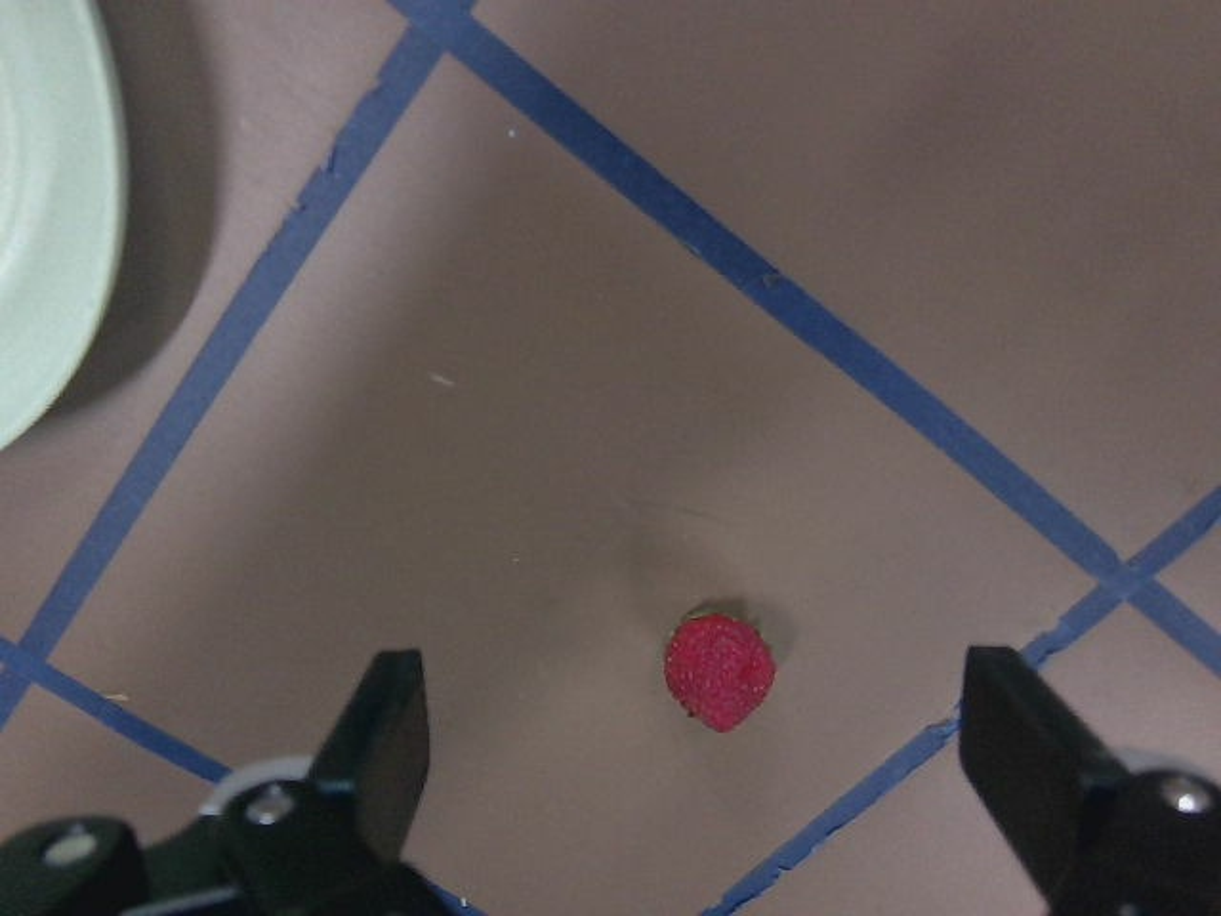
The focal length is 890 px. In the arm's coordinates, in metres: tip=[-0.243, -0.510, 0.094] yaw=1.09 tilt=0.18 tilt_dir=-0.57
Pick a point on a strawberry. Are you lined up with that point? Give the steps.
Strawberry: at (718, 659)
Spot straight below the gripper: (679, 467)
Gap right in the picture ≈ 0.010 m
Gap up in the picture ≈ -0.050 m
Picture right, in the arm's axes = (cos(yaw), sin(yaw)) = (cos(1.09), sin(1.09)) = (0.462, 0.887)
Picture up, in the arm's axes = (-sin(yaw), cos(yaw)) = (-0.887, 0.462)
Move = gap right × picture right + gap up × picture up = 0.010 × (0.462, 0.887) + (-0.050) × (-0.887, 0.462) = (0.049, -0.014) m
Goal = tip + move = (-0.243, -0.510) + (0.049, -0.014) = (-0.194, -0.524) m
Distance to move = √(0.049² + (-0.014)²) = 0.051 m
Lined up (within 0.02 m)? 0.051 ≥ 0.02, so no
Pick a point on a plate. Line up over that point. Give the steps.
Plate: at (62, 119)
Spot straight below the gripper: (679, 467)
Gap right in the picture ≈ -0.142 m
Gap up in the picture ≈ 0.093 m
Picture right, in the arm's axes = (cos(yaw), sin(yaw)) = (cos(1.09), sin(1.09)) = (0.462, 0.887)
Picture up, in the arm's axes = (-sin(yaw), cos(yaw)) = (-0.887, 0.462)
Move = gap right × picture right + gap up × picture up = -0.142 × (0.462, 0.887) + 0.093 × (-0.887, 0.462) = (-0.148, -0.083) m
Goal = tip + move = (-0.243, -0.510) + (-0.148, -0.083) = (-0.391, -0.593) m
Distance to move = √((-0.148)² + (-0.083)²) = 0.170 m
Already lined up (within 0.02 m)? 0.170 ≥ 0.02, so no
